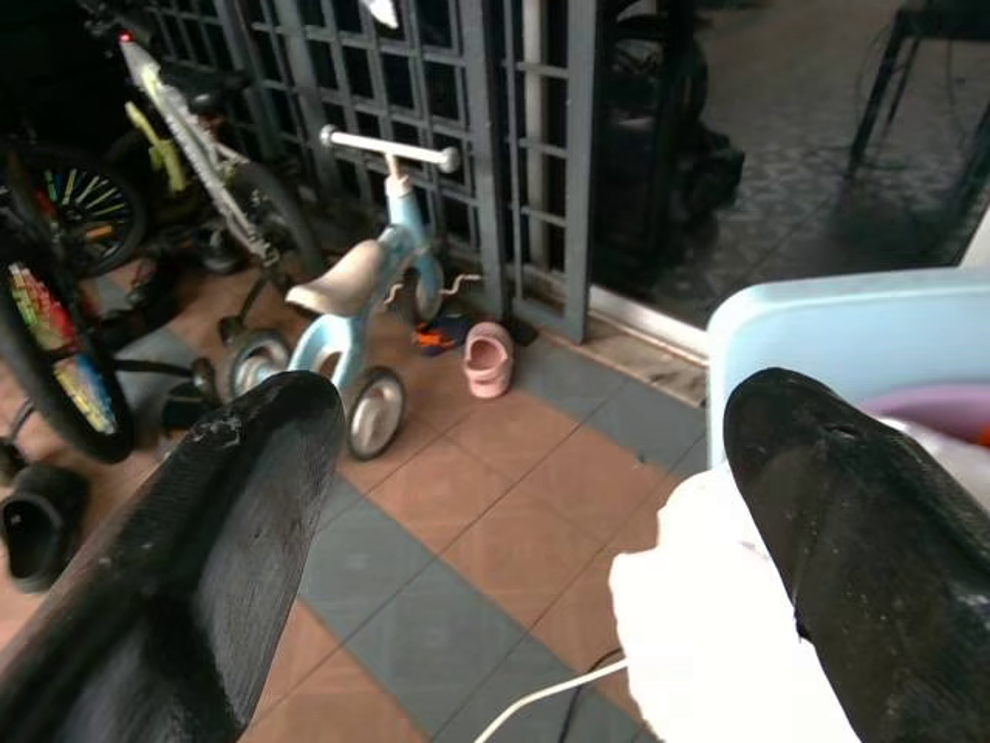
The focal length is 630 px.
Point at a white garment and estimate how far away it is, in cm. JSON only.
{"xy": [718, 626], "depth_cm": 29.5}
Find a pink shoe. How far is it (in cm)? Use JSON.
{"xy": [488, 359], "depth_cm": 121.3}
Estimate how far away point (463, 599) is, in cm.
91.2
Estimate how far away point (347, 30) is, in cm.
124.4
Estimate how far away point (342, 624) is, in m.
0.90
